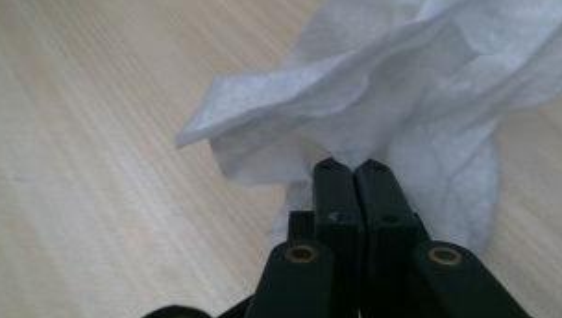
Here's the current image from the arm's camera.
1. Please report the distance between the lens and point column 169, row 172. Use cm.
Roughly 12.8 cm.
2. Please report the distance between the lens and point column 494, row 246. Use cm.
Roughly 10.8 cm.
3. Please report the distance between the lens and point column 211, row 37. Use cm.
Roughly 14.4 cm.
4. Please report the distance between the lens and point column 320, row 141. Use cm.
Roughly 10.9 cm.
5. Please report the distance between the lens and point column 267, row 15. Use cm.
Roughly 14.4 cm.
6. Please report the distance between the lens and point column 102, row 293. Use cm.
Roughly 11.8 cm.
